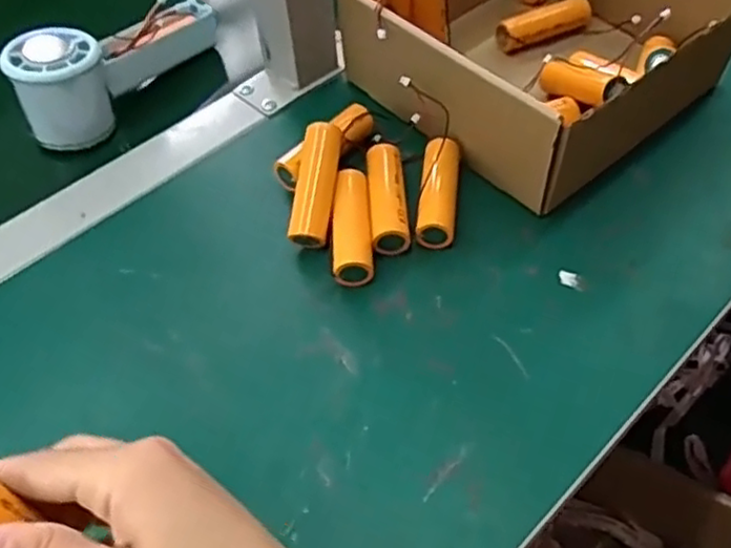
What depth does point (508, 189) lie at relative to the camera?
1.392ft

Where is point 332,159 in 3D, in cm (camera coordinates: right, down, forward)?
(-1.9, -6.7, 41.9)

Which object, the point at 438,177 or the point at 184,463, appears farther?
the point at 438,177

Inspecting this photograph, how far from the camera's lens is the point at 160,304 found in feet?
1.285

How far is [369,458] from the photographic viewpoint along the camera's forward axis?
33.6 cm

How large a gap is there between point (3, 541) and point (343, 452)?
15.9cm

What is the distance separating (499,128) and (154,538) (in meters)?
0.286

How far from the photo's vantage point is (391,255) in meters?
0.407

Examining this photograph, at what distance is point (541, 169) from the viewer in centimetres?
39.2

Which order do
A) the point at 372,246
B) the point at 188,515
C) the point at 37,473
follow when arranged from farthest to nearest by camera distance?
the point at 372,246, the point at 37,473, the point at 188,515

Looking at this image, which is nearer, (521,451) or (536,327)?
(521,451)

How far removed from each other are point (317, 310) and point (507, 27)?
0.846ft

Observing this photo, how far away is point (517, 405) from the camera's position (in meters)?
0.349

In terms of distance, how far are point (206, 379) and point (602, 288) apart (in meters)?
0.217

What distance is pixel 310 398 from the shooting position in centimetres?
35.6

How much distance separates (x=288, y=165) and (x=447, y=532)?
0.753 ft

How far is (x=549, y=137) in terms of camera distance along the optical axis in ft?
1.232

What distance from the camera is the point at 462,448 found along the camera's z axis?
337 millimetres

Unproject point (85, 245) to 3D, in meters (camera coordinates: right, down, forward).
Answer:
(-0.161, -0.017, 0.417)

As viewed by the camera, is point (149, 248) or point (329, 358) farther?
point (149, 248)

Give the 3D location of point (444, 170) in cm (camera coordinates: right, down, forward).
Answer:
(4.7, -6.1, 42.0)

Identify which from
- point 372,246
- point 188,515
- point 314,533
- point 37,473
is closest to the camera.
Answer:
point 188,515

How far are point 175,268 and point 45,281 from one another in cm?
7.0
